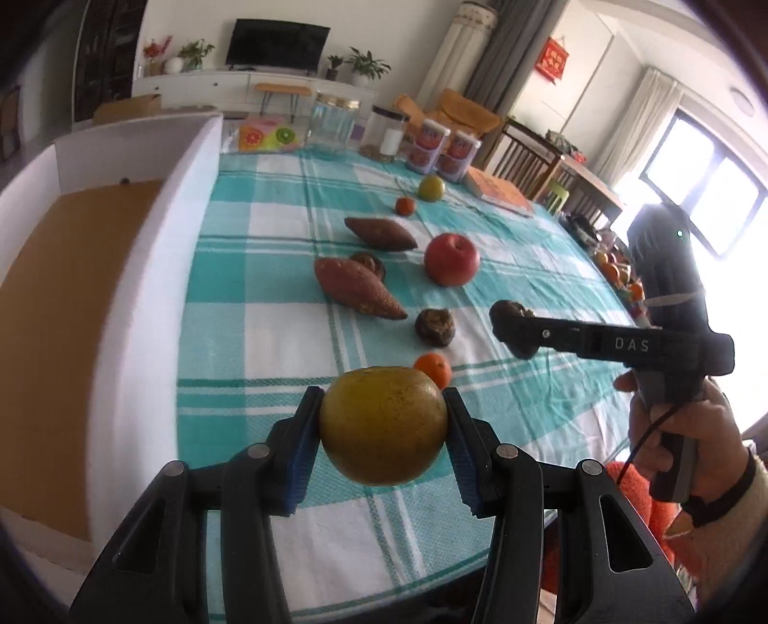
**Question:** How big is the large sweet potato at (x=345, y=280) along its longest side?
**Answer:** About 3.7 in.

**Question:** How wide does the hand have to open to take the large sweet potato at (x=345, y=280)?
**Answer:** About 1.5 in.

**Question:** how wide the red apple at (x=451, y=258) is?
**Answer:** About 2.6 in.

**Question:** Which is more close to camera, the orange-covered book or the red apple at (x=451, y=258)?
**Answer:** The red apple.

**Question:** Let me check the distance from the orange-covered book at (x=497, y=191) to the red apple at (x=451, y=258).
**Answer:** About 18.4 in.

